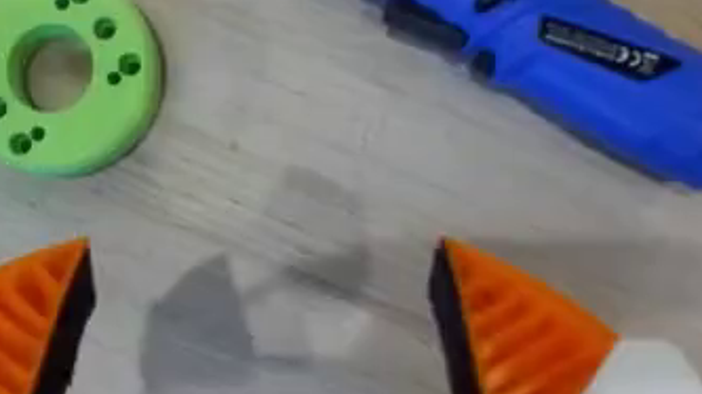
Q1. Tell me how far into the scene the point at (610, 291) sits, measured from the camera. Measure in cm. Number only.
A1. 33.7

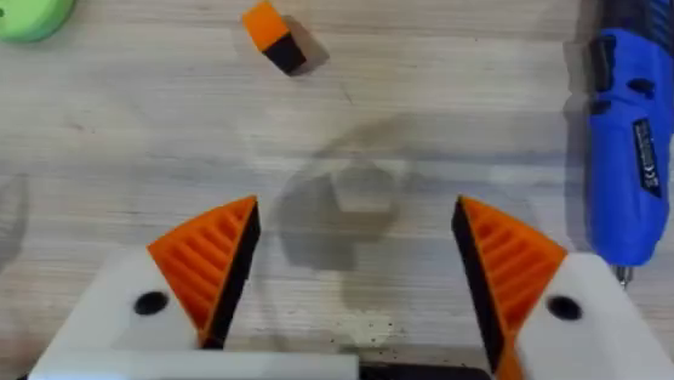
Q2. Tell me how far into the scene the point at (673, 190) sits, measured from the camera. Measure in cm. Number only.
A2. 32.1

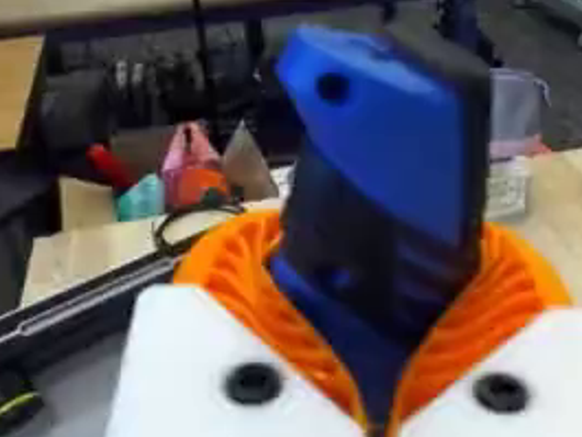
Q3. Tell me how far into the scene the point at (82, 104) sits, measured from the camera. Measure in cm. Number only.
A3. 226.4

